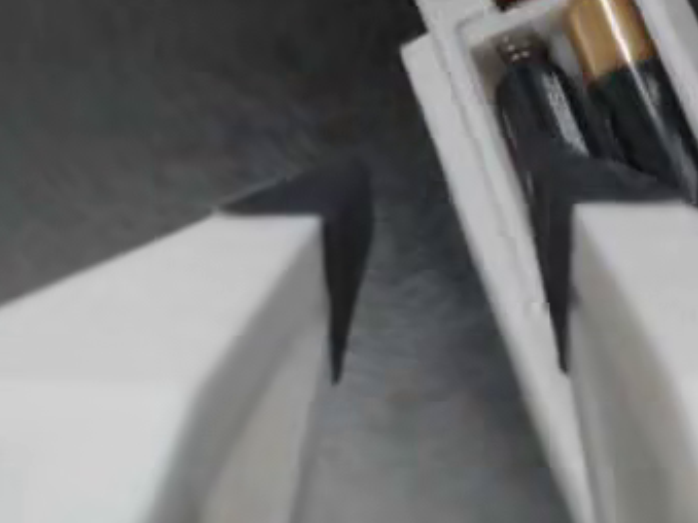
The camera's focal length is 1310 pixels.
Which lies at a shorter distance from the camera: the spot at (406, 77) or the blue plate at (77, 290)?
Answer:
not in the image
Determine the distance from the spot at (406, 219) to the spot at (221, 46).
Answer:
6.1 centimeters
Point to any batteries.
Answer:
(624, 87)
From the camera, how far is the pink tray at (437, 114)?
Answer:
no pink tray in view
